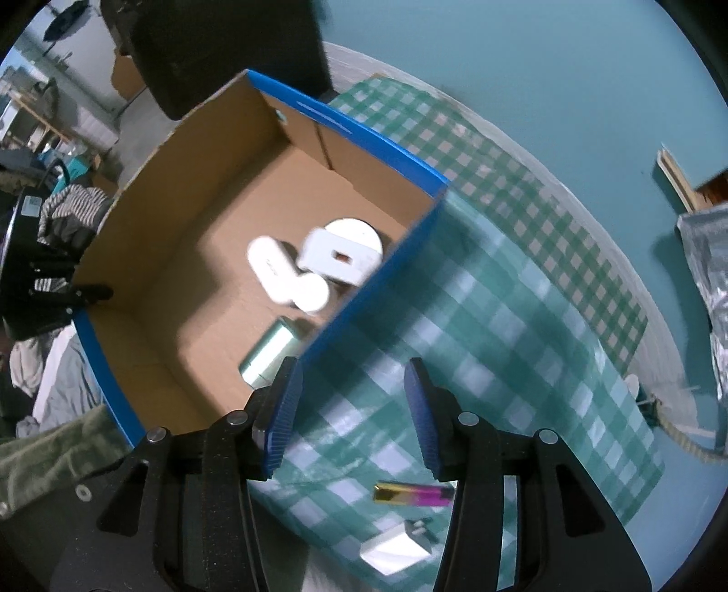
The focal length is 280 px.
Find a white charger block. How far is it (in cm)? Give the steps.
Pixel: (330, 255)
Endpoints: (332, 279), (347, 238)
Apparent span = sqrt((347 - 332)^2 + (279 - 238)^2) = 44 px
Actual span: about 2.8 cm
Depth = focal length * actual span / apparent span = 280 * 2.8 / 44 = 17.8 cm
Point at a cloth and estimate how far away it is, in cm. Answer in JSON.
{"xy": [496, 334], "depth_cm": 24.2}
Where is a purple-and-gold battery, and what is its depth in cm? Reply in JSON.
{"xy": [398, 494], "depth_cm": 21.7}
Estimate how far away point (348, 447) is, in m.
0.240
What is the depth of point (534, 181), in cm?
57.0
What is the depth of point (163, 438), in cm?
6.2
